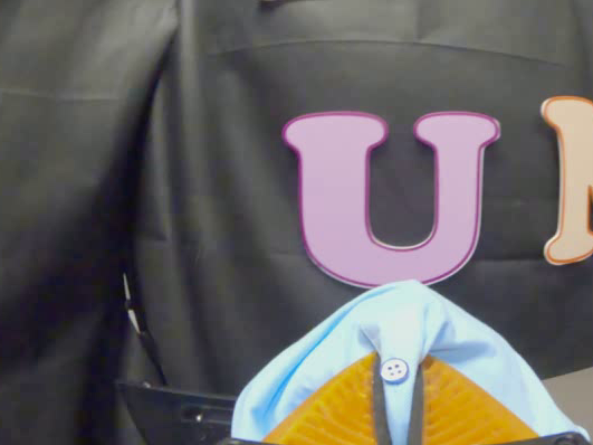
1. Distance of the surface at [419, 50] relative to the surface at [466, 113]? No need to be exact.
The 3D distance between the surface at [466, 113] and the surface at [419, 50] comes to 13 centimeters.
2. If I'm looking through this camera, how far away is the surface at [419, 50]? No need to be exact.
Seen from the camera, the surface at [419, 50] lies at a depth of 46 centimeters.
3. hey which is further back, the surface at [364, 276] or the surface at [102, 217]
When the surface at [364, 276] and the surface at [102, 217] are compared by camera distance, the farther is the surface at [364, 276].
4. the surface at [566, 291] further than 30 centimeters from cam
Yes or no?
Yes.
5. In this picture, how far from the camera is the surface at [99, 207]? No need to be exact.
Looking through the camera, the surface at [99, 207] is about 43 centimeters away.
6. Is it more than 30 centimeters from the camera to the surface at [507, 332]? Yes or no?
Yes.
